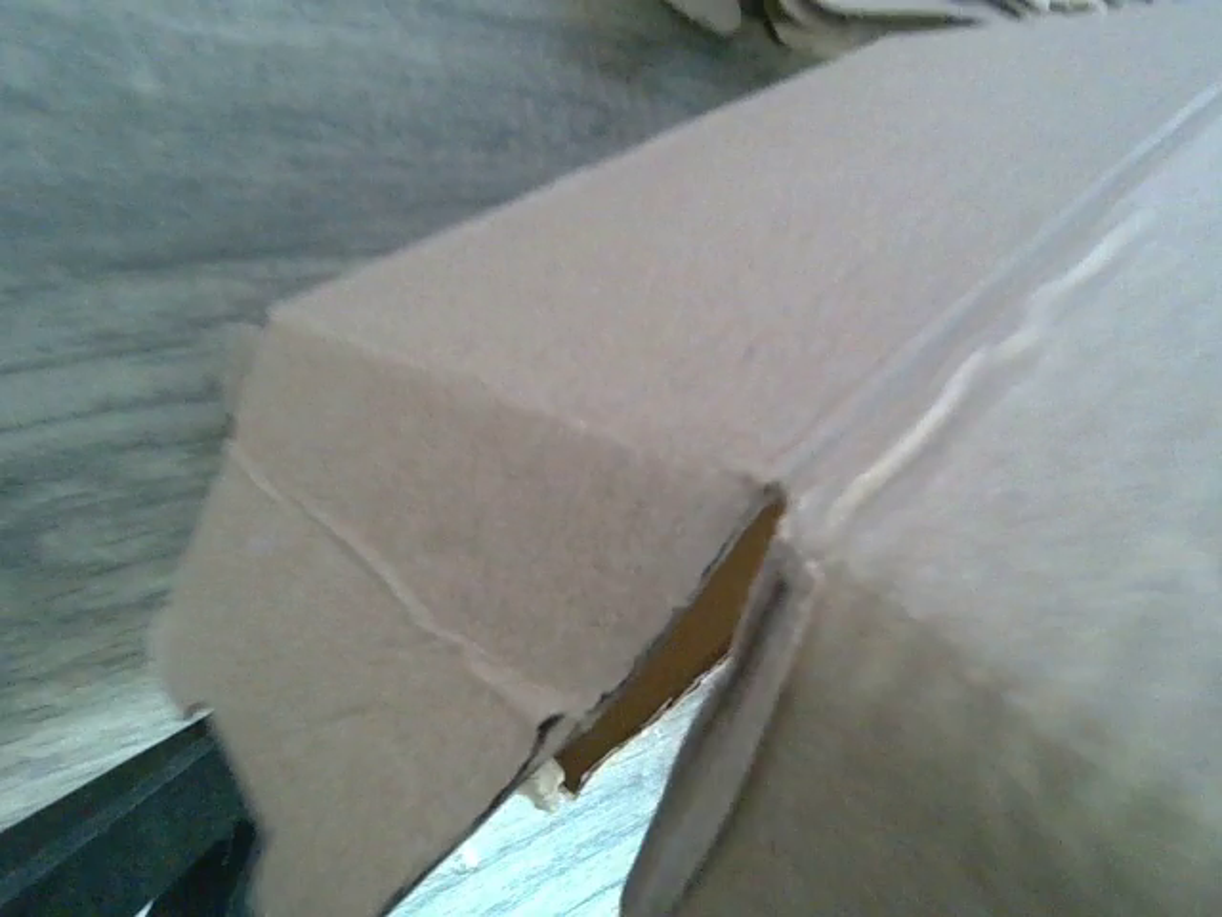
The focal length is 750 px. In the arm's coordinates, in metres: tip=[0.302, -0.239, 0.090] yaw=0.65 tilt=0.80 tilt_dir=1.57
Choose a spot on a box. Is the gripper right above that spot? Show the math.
Box: at (388, 587)
Going straight down, the gripper lands at: (423, 677)
Error right in the image ~ -0.028 m
Error up in the image ~ 0.019 m
Image right, in the arm's axes = (cos(yaw), sin(yaw)) = (cos(0.65), sin(0.65)) = (0.796, 0.605)
Image up, in the arm's axes = (-sin(yaw), cos(yaw)) = (-0.605, 0.796)
Move = error right * image right + error up * image up = -0.028 * (0.796, 0.605) + 0.019 * (-0.605, 0.796) = (-0.034, -0.002) m
Target = tip + move = (0.302, -0.239) + (-0.034, -0.002) = (0.268, -0.241) m
Distance to move = sqrt((-0.034)**2 + (-0.002)**2) = 0.034 m
Lined up (within 0.02 m)? 0.034 >= 0.02, so no
